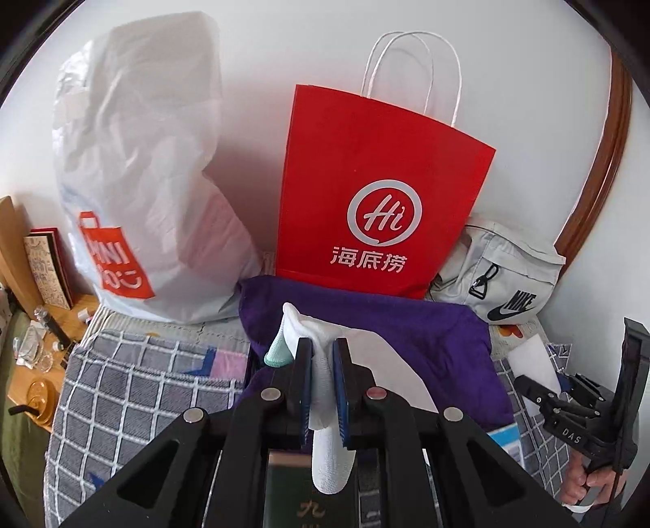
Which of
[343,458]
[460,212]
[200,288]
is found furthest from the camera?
[460,212]

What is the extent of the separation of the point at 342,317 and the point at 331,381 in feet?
0.74

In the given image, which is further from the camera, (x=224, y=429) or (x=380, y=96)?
(x=380, y=96)

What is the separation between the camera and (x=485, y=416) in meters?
0.24

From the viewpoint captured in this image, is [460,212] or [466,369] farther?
[466,369]

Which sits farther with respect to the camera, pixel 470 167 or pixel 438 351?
pixel 438 351

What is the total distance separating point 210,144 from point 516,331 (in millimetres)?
594

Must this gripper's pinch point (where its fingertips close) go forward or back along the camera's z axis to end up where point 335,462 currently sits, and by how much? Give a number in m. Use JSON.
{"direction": "back", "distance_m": 0.022}

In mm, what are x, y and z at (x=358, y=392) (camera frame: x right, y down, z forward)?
(12, 37, 77)

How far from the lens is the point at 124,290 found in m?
0.20

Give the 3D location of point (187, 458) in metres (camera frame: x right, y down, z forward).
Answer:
(-0.034, 0.045, 0.045)

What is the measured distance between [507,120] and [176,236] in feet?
1.65

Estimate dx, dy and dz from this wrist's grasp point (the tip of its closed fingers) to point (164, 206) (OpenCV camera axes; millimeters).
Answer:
(-117, -91, 23)

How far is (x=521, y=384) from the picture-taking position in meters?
0.18

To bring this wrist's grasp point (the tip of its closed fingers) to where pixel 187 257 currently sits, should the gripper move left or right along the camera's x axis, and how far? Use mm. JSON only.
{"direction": "left", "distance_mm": 114}

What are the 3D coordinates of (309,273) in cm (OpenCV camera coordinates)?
(-1.5, -1.2, 32.2)

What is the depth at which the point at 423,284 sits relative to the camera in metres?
0.34

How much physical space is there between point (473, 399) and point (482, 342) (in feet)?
0.31

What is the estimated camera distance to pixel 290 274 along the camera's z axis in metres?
0.33

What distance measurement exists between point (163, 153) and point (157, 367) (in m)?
0.23

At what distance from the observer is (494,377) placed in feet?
0.90

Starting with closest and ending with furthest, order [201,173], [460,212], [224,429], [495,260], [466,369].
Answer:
[224,429] < [201,173] < [460,212] < [466,369] < [495,260]

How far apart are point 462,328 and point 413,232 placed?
0.588 ft

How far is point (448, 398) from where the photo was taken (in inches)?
10.57

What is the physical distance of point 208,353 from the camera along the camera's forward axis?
0.27 metres

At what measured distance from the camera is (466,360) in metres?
0.30

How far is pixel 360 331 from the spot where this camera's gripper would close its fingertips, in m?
0.02
